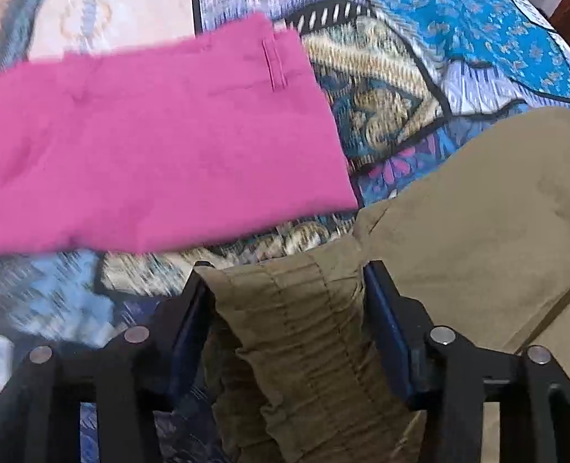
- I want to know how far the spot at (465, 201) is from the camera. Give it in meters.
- Around 0.131m
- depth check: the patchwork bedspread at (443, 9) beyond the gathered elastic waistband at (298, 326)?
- Yep
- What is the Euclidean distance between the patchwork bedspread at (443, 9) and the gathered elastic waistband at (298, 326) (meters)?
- Around 0.282m
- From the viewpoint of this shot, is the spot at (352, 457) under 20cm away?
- Yep
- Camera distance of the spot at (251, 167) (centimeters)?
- Around 19.7cm
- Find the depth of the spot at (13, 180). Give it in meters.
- Around 0.186m
